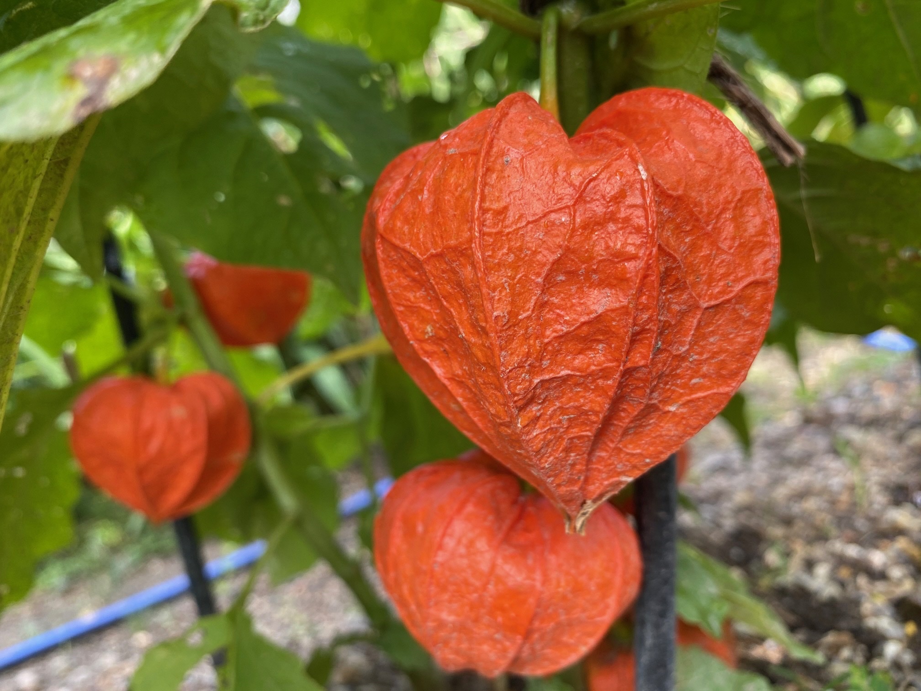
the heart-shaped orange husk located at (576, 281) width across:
5cm
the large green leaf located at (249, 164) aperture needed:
7cm
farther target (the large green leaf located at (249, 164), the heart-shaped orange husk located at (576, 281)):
the large green leaf
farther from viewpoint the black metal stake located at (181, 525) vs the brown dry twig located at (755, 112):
the black metal stake
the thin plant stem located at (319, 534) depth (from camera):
26cm
